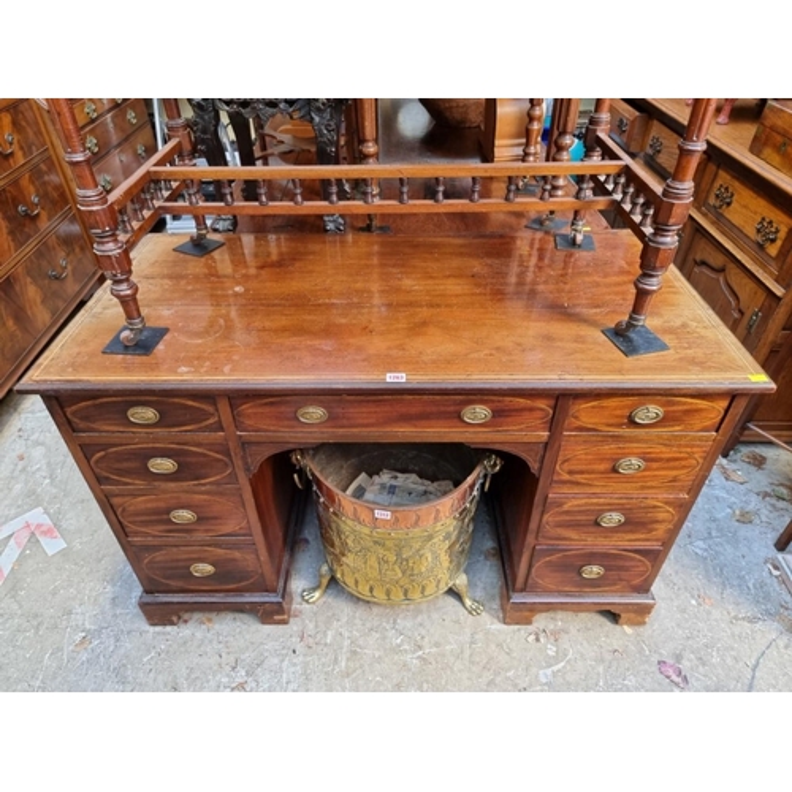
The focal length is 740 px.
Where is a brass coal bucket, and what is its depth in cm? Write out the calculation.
Pixel: (396, 529)
Endpoints: (317, 514), (472, 528)
Span in pixels = sqrt((472 - 317)^2 + (528 - 514)^2) = 156 px
Physical span ≈ 30.6 cm
Distance from the camera = focal length * physical span / span in pixels = 740 * 30.6 / 156 = 145.2 cm
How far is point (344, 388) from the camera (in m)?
1.164
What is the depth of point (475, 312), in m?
1.286
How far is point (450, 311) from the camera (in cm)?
129.1
